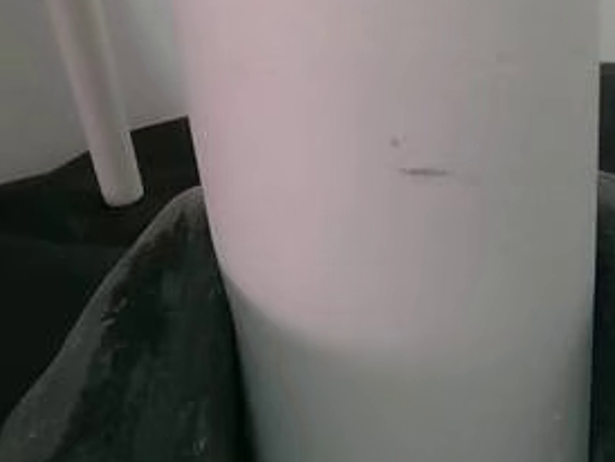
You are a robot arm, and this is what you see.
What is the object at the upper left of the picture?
It is a thin, pale rod that looks like a leg or pole.
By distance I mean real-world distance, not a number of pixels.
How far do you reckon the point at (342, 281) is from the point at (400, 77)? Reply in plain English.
I'd say 0.6 inches.
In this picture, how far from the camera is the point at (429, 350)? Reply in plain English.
2.7 inches or so.
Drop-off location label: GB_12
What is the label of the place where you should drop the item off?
GB_12
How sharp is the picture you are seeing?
Somewhat soft and blurry
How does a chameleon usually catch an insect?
It shoots out its long, sticky tongue to grab the insect.
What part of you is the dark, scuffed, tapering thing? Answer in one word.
Gripper
